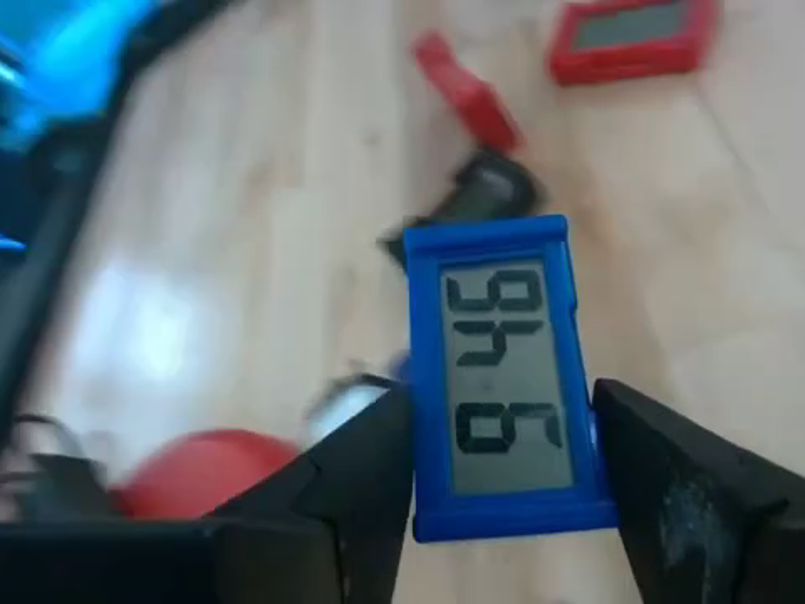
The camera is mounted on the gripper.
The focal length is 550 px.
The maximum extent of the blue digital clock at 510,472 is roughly 59 mm.
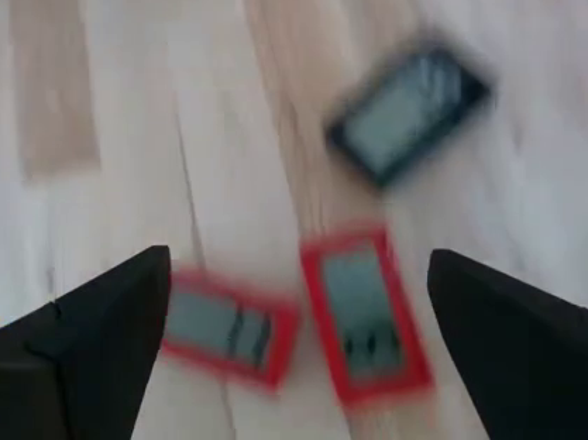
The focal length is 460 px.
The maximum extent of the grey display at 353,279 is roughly 46 mm.
